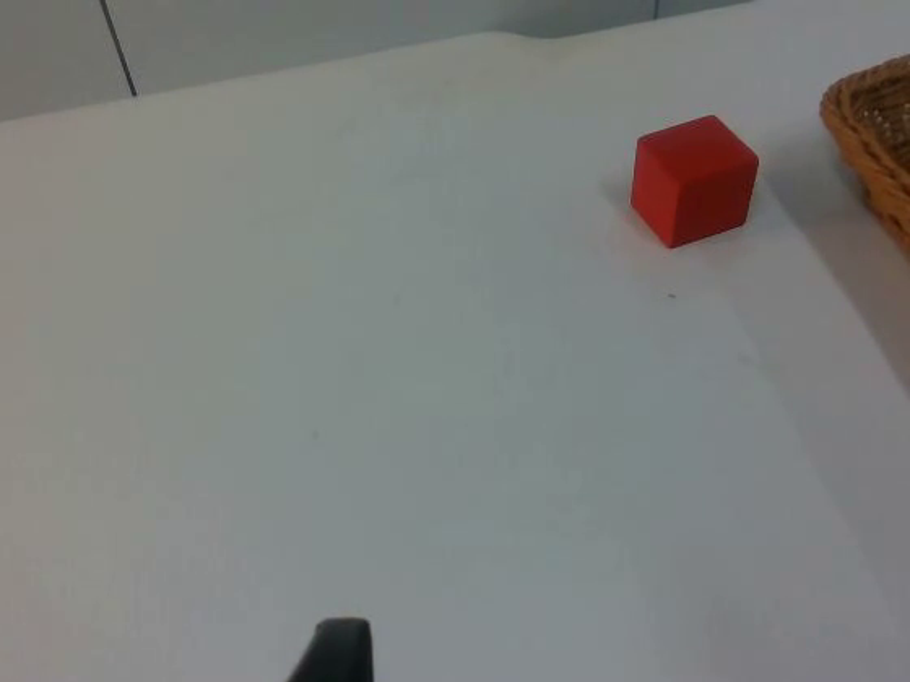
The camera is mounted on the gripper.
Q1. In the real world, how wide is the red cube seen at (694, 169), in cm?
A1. About 7.4cm.

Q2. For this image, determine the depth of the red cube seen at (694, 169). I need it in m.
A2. About 0.547m.

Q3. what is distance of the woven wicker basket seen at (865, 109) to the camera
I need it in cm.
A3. About 56.5cm.

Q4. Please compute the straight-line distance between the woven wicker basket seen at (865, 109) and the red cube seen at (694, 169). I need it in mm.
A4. About 109mm.

